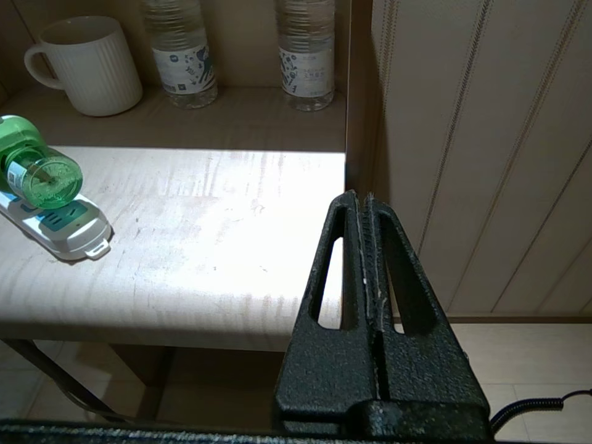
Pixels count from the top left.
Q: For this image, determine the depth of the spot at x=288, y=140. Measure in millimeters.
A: About 477 millimeters
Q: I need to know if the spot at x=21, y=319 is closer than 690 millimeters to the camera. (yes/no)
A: Yes
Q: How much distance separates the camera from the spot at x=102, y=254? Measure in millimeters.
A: About 385 millimeters
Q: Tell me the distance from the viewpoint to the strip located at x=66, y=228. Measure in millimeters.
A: About 365 millimeters
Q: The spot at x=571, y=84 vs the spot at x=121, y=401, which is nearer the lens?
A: The spot at x=571, y=84
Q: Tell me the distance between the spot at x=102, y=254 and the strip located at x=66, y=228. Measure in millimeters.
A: About 38 millimeters
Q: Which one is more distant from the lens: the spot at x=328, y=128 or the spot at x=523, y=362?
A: The spot at x=523, y=362
